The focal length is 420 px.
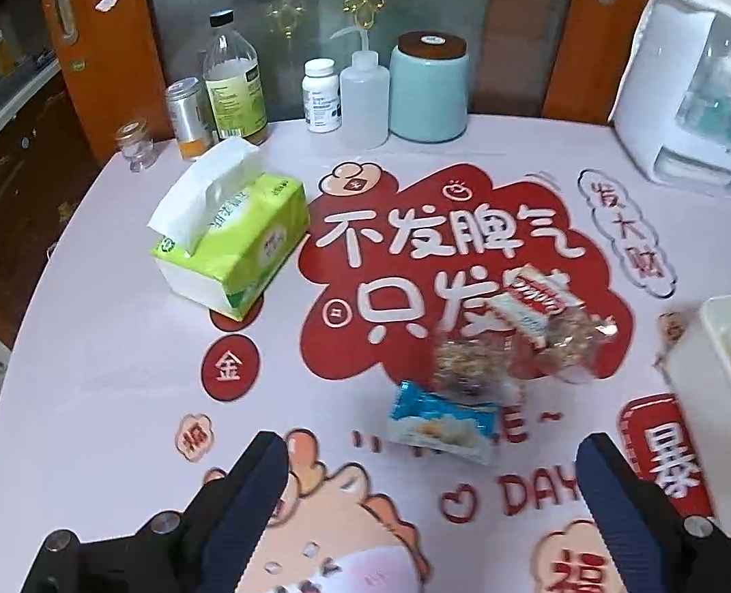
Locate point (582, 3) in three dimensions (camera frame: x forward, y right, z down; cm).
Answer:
(44.2, 29.2, -44.1)

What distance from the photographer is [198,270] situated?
331mm

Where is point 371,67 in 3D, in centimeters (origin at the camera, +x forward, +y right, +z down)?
(45.2, -0.1, -27.5)

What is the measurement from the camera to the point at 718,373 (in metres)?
0.238

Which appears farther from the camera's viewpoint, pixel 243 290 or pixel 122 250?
pixel 122 250

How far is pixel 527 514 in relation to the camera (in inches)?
10.20

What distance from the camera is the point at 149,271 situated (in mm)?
419

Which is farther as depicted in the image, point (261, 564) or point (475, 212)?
point (475, 212)

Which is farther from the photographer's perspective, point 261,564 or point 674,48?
point 674,48

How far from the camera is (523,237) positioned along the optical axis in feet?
1.390

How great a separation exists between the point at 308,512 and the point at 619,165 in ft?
1.952

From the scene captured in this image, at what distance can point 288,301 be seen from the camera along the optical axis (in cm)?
38.4

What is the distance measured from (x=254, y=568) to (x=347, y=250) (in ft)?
0.983

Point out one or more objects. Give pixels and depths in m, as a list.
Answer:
- white bin [714, 397]: 0.244 m
- white cabinet box [710, 93]: 0.373 m
- teal canister [428, 86]: 0.465 m
- blue packet [442, 422]: 0.288 m
- green tissue pack [233, 236]: 0.343 m
- red-and-white pack [533, 301]: 0.353 m

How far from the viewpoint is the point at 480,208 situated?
0.452 meters

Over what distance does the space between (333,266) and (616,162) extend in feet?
1.469

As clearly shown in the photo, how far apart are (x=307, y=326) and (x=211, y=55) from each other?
36.4 cm

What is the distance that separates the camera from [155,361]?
35.2cm
